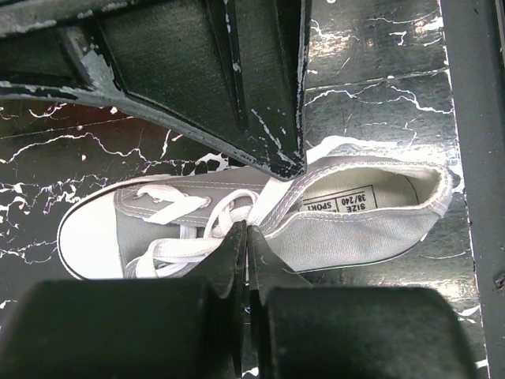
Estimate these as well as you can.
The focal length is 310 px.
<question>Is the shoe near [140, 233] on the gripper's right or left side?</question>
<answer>Left, as far as I can tell.</answer>
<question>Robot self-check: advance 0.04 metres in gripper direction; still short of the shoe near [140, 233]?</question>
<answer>no</answer>
